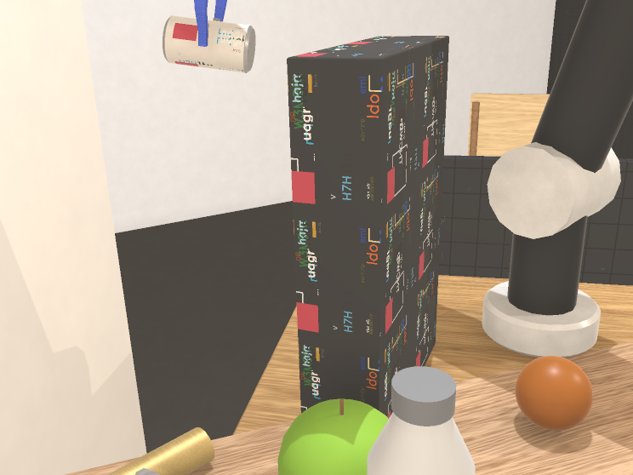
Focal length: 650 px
How far does the camera sit from the surface at (x=346, y=339)? [inches] Just the number.
18
How far away does the ball at (x=554, y=393) sit from the point where this was shot? [inches] Just the number.
19
Between the can at (x=219, y=48) and the ball at (x=554, y=393), what's the distance? [inches] Just the number.
25
I'd like to know which is nearer the camera: the surface at (x=528, y=396) or the surface at (x=453, y=338).
surface at (x=528, y=396)
From this vantage point, how far off is the can at (x=219, y=48)? [inches] Just the number.
35
Is the surface at (x=164, y=378) at a shallower depth than the box at (x=367, y=211)? Reply YES or NO.
NO
Where along the depth axis is the surface at (x=202, y=345), counting from the camera? [inches] Just the number.
96
The box at (x=367, y=211) is how far from the surface at (x=202, y=345)? [inches] Just the number.
83
